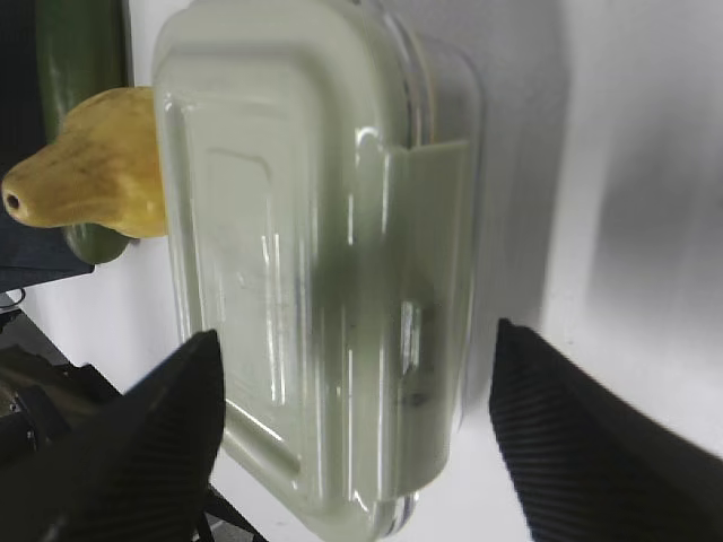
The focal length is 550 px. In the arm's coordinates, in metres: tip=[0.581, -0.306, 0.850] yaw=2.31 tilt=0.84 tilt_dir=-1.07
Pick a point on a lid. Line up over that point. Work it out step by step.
Lid: pixel (320, 226)
Going straight down, the gripper lands at: (385, 355)
Error right in the picture ≈ -0.013 m
Error up in the picture ≈ 0.030 m
Picture right, in the arm's axes = (cos(yaw), sin(yaw)) = (cos(2.31), sin(2.31)) = (-0.674, 0.739)
Picture up, in the arm's axes = (-sin(yaw), cos(yaw)) = (-0.739, -0.674)
Move = error right × picture right + error up × picture up = -0.013 × (-0.674, 0.739) + 0.030 × (-0.739, -0.674) = (-0.013, -0.030) m
Target = tip + move = (0.581, -0.306) + (-0.013, -0.030) = (0.568, -0.336) m
Distance to move = √((-0.013)² + (-0.030)²) = 0.033 m
Lined up before the move (within 0.02 m)? 0.033 ≥ 0.02, so no
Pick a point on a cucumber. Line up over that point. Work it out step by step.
Cucumber: pixel (79, 33)
Going straight down, the gripper lands at: (385, 355)
Error right in the picture ≈ -0.254 m
Error up in the picture ≈ 0.094 m
Picture right, in the arm's axes = (cos(yaw), sin(yaw)) = (cos(2.31), sin(2.31)) = (-0.674, 0.739)
Picture up, in the arm's axes = (-sin(yaw), cos(yaw)) = (-0.739, -0.674)
Move = error right × picture right + error up × picture up = -0.254 × (-0.674, 0.739) + 0.094 × (-0.739, -0.674) = (0.102, -0.251) m
Target = tip + move = (0.581, -0.306) + (0.102, -0.251) = (0.683, -0.557) m
Distance to move = √(0.102² + (-0.251)²) = 0.271 m
Lined up before the move (within 0.02 m)? 0.271 ≥ 0.02, so no
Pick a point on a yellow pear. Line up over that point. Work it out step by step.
Yellow pear: pixel (96, 175)
Going straight down, the gripper lands at: (385, 355)
Error right in the picture ≈ -0.158 m
Error up in the picture ≈ 0.028 m
Picture right, in the arm's axes = (cos(yaw), sin(yaw)) = (cos(2.31), sin(2.31)) = (-0.674, 0.739)
Picture up, in the arm's axes = (-sin(yaw), cos(yaw)) = (-0.739, -0.674)
Move = error right × picture right + error up × picture up = -0.158 × (-0.674, 0.739) + 0.028 × (-0.739, -0.674) = (0.086, -0.136) m
Target = tip + move = (0.581, -0.306) + (0.086, -0.136) = (0.667, -0.442) m
Distance to move = √(0.086² + (-0.136)²) = 0.161 m
Lined up before the move (within 0.02 m)? 0.161 ≥ 0.02, so no
